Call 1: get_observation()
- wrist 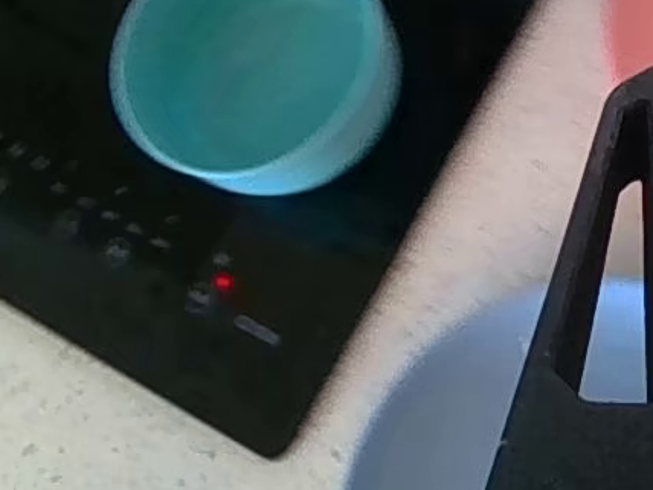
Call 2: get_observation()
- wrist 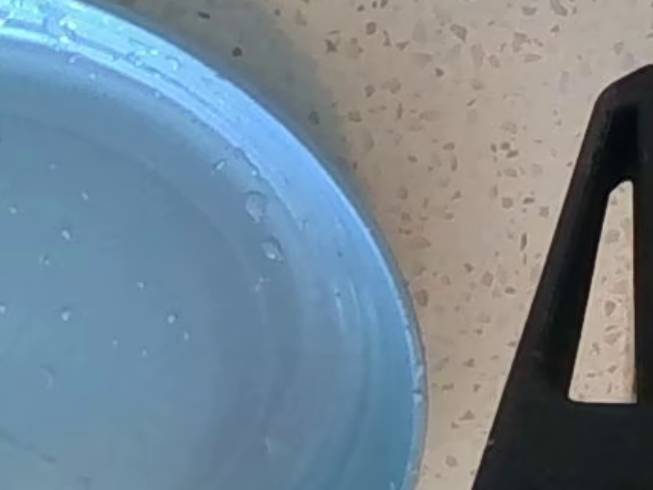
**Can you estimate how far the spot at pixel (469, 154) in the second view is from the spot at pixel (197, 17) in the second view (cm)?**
7.0 cm

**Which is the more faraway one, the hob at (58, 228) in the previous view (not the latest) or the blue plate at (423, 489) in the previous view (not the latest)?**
the hob

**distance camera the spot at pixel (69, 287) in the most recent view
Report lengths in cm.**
26.3 cm

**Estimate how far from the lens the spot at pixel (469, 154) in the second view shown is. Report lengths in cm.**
24.2 cm

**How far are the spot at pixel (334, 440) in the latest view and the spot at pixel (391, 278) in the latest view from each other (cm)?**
6.0 cm

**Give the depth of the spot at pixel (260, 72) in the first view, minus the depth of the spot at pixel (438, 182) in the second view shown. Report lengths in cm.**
23.5 cm

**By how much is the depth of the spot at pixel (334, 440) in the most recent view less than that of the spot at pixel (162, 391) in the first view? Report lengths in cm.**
21.5 cm

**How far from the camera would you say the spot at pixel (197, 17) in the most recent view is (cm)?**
23.0 cm

